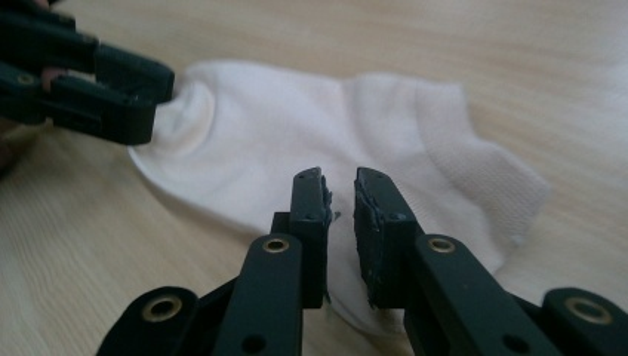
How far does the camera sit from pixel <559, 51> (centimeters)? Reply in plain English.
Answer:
The z-distance from the camera to pixel <559, 51> is 14.8 cm.
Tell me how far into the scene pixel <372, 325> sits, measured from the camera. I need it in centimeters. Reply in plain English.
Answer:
The image puts pixel <372, 325> at a depth of 9.0 cm.
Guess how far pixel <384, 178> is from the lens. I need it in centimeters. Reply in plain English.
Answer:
From where the picture was taken, pixel <384, 178> is about 8.8 cm away.
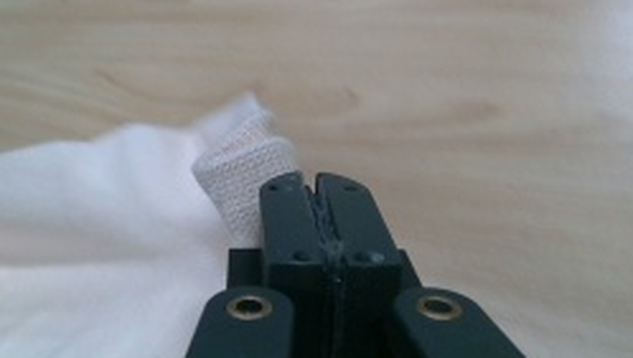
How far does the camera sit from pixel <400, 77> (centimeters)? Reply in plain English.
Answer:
The z-distance from the camera to pixel <400, 77> is 21.6 cm.
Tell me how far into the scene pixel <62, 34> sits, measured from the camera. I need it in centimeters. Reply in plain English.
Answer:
The image puts pixel <62, 34> at a depth of 30.3 cm.
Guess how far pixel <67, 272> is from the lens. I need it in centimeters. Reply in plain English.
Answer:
From where the picture was taken, pixel <67, 272> is about 17.5 cm away.
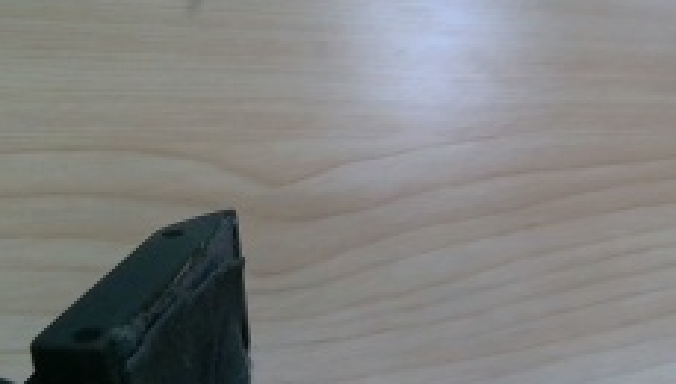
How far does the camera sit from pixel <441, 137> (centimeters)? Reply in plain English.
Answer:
The z-distance from the camera to pixel <441, 137> is 16.5 cm.
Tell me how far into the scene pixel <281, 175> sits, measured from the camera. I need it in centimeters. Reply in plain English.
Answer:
The image puts pixel <281, 175> at a depth of 15.4 cm.
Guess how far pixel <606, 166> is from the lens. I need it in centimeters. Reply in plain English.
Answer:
From where the picture was taken, pixel <606, 166> is about 16.2 cm away.
